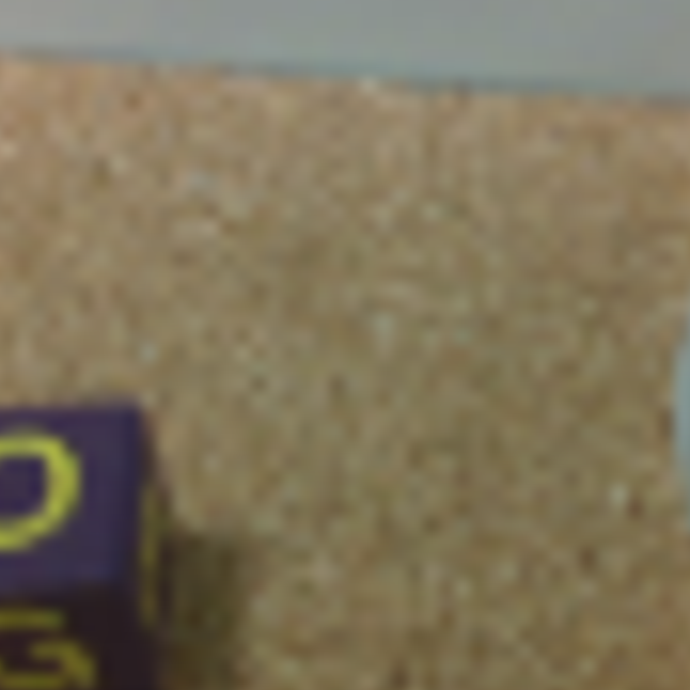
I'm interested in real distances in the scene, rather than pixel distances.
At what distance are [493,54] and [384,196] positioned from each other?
46mm

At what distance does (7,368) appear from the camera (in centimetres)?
31.1

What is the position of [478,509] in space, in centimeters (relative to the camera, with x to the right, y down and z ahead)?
(2.3, 2.8, 27.9)

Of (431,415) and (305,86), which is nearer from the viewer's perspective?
(431,415)

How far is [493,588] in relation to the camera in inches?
10.56

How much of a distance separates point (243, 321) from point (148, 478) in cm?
6.6

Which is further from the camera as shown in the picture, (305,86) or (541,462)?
(305,86)

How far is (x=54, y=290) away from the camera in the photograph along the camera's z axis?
1.067 ft

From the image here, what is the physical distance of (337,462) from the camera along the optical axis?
29.0 cm

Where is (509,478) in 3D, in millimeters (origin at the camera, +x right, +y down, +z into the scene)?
(28, 23, 284)

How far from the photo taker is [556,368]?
0.300 m

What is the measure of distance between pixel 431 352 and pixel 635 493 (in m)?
0.049

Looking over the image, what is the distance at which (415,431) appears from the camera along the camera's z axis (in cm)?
29.3

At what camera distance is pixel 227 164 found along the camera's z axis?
346mm

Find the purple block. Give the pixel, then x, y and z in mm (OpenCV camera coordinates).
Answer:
(39, 556), at (-44, 31, 237)

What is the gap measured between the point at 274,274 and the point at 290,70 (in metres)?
0.063

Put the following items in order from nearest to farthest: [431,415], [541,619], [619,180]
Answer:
[541,619] → [431,415] → [619,180]

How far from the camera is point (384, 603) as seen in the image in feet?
0.879
